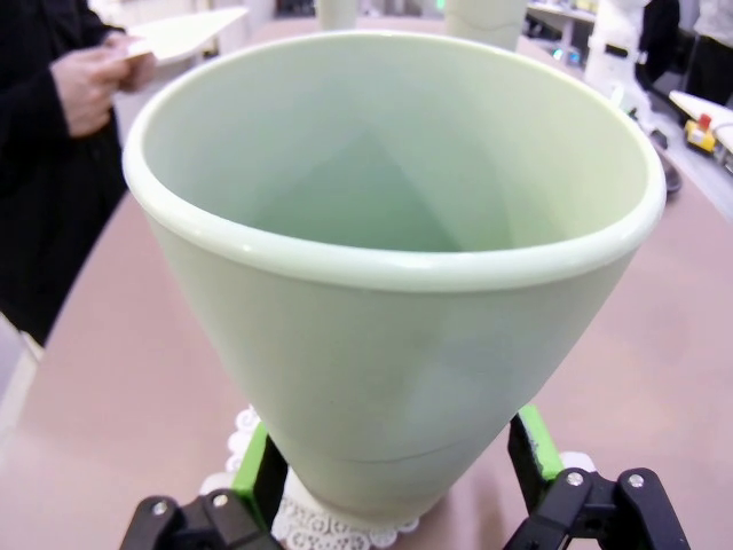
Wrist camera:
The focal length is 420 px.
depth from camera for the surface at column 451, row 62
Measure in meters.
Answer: 0.097m
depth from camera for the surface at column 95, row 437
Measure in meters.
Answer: 0.163m
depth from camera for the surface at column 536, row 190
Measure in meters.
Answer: 0.098m
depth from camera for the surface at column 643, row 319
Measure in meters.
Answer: 0.233m
